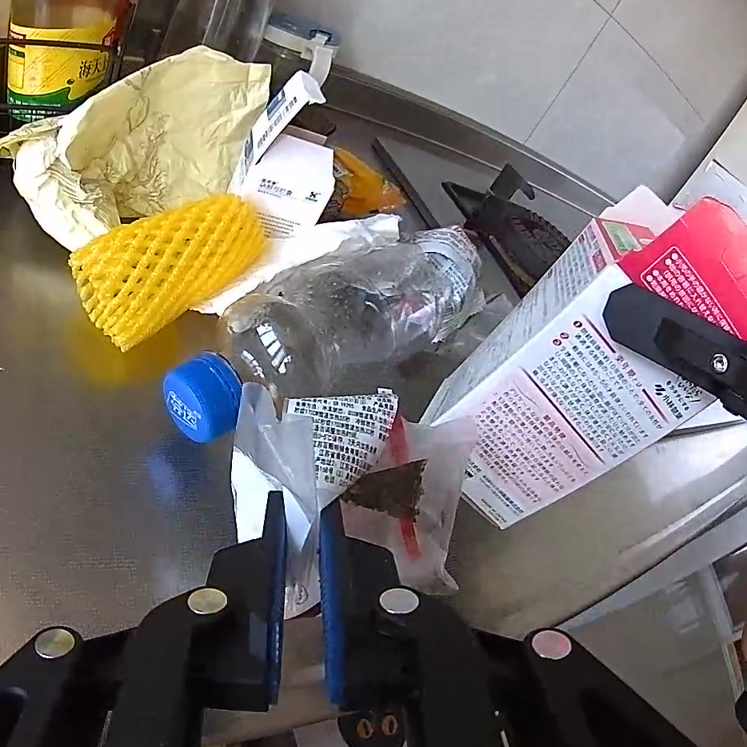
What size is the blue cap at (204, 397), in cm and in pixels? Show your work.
Actual size ≈ 3.0 cm
Edge pixels: (184, 361), (226, 434)
Size in pixels = √((226 - 184)² + (434 - 361)²) = 84 px
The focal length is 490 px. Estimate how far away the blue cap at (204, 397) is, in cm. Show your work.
Distance = focal length · actual size / size in pixels = 490 · 3.0 / 84 = 17.5 cm
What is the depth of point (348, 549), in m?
0.090
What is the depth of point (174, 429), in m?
0.206
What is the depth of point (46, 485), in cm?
16.8
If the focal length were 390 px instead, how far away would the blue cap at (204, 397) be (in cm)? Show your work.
Distance = focal length · actual size / size in pixels = 390 · 3.0 / 84 = 13.9 cm
